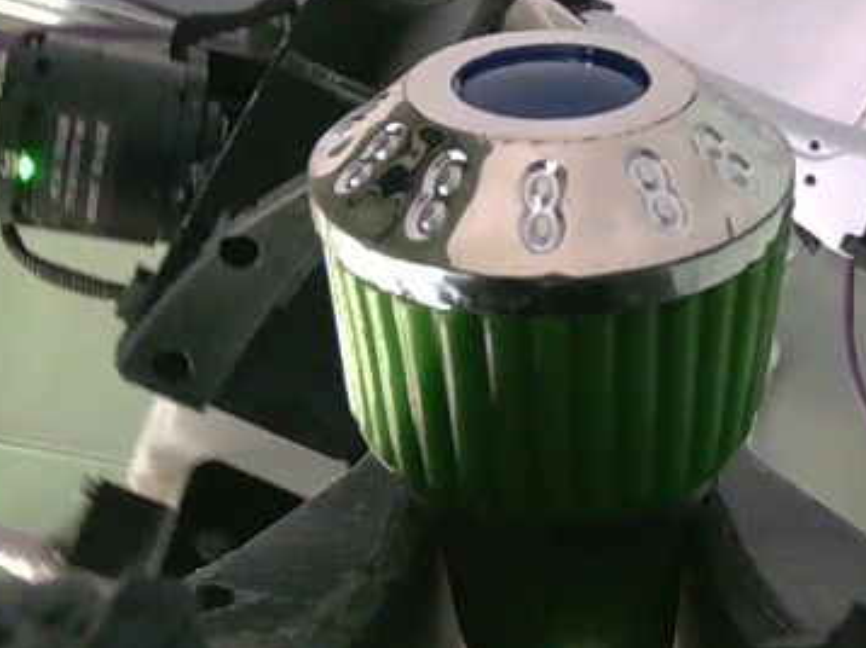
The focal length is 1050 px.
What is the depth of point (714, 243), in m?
0.072
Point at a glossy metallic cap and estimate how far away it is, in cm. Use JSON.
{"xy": [552, 182], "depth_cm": 7.2}
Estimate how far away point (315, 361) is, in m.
0.237
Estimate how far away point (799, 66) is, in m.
0.883
